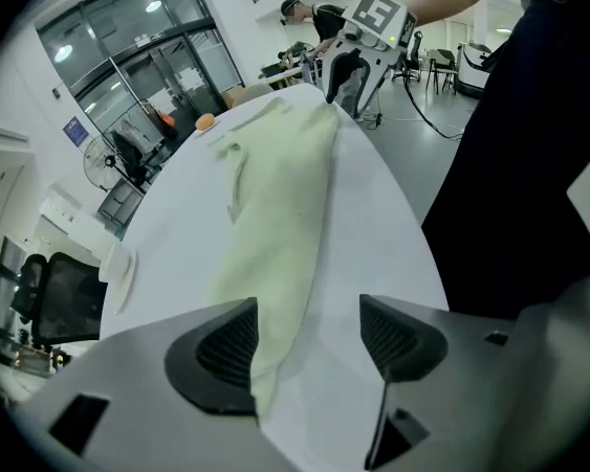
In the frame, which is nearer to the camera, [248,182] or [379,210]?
[379,210]

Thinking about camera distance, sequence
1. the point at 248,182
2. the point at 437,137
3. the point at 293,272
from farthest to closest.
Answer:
1. the point at 437,137
2. the point at 248,182
3. the point at 293,272

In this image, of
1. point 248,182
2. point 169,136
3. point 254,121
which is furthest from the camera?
point 169,136

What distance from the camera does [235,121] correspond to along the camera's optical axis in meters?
0.458

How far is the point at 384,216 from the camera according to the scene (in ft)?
0.464

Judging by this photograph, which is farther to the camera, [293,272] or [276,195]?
[276,195]

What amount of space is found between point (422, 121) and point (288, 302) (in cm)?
233.7

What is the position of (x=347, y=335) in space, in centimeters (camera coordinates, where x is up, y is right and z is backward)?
(-7.7, 3.9, -10.7)

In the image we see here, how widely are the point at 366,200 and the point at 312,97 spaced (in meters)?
0.430

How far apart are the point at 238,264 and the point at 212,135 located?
54.9 centimetres

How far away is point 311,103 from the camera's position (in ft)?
1.124

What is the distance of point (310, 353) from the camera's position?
10.9 cm

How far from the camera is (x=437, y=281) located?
99mm

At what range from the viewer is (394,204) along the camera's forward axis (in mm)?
143

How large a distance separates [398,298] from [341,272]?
5.2cm

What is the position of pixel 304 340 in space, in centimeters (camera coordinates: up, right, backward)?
(-8.5, 0.6, -11.5)

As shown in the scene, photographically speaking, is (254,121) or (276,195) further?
(254,121)

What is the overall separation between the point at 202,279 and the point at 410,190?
127.5 cm

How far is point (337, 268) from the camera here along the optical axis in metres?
0.134

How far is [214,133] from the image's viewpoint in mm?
468

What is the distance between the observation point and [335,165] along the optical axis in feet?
0.639

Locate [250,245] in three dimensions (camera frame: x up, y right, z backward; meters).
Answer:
(-0.010, -0.045, -0.158)

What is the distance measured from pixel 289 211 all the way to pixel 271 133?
0.249 metres
